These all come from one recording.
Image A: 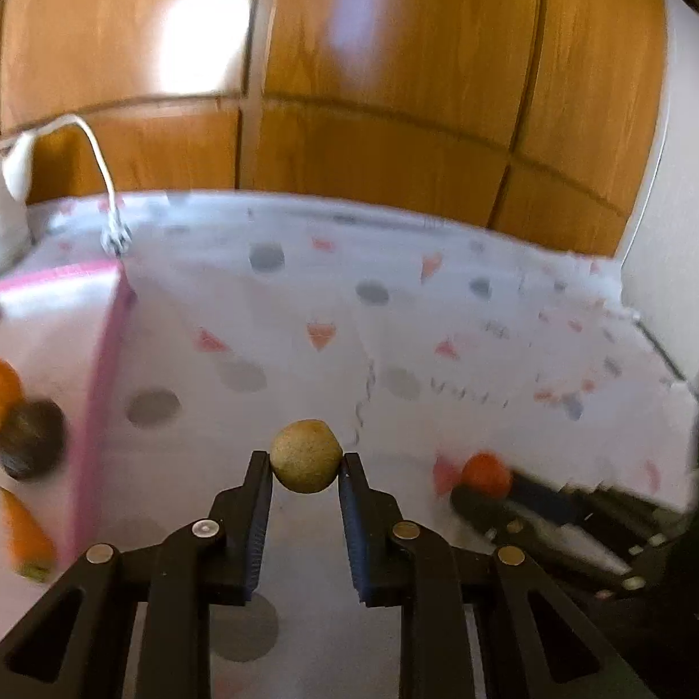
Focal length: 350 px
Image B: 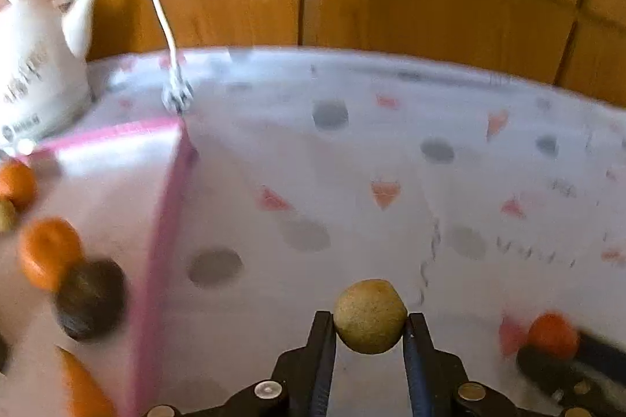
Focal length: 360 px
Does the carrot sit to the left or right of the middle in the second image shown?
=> Left.
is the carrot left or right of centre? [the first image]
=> Left.
